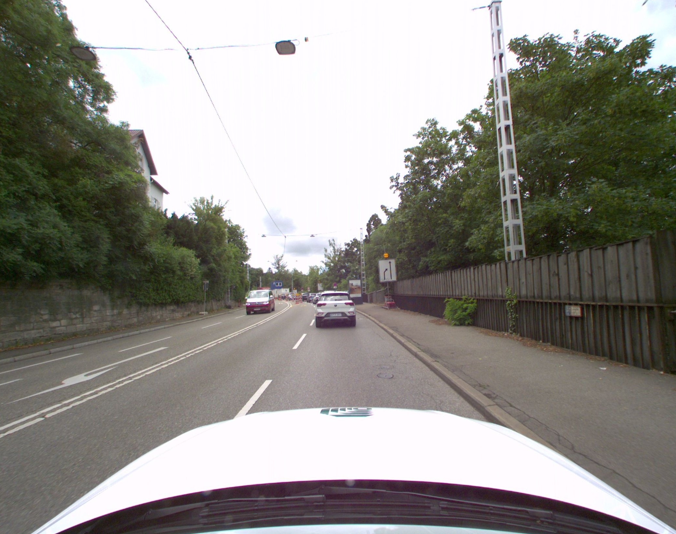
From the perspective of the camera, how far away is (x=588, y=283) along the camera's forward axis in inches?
223

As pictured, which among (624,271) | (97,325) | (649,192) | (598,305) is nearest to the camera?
(624,271)

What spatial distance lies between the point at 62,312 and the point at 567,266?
17.6 m

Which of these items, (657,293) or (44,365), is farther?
(44,365)

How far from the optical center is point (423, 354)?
652 centimetres

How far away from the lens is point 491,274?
9238 mm

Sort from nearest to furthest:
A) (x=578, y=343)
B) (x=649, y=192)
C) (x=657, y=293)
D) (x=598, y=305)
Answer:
1. (x=657, y=293)
2. (x=598, y=305)
3. (x=578, y=343)
4. (x=649, y=192)

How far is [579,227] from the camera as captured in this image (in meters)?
8.34

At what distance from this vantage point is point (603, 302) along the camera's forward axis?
5.27m

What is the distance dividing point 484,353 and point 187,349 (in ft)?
25.3

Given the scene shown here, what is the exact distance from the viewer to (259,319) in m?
18.4

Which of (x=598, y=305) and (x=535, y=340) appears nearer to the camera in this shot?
(x=598, y=305)

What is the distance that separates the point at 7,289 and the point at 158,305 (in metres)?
9.50

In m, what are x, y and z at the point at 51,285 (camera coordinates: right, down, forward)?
(-11.53, 0.77, 12.86)

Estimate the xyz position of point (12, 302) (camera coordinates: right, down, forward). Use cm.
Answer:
(-1149, 126, 1123)

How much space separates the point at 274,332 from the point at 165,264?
12.0 metres

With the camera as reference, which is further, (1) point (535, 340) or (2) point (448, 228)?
(2) point (448, 228)

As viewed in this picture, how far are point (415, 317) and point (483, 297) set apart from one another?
5017 mm

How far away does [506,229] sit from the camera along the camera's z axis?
9048 mm

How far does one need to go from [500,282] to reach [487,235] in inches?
121

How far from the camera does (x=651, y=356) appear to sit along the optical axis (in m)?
4.46

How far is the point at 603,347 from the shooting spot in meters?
5.26

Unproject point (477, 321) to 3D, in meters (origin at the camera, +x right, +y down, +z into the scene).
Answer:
(4.56, 1.76, 10.14)
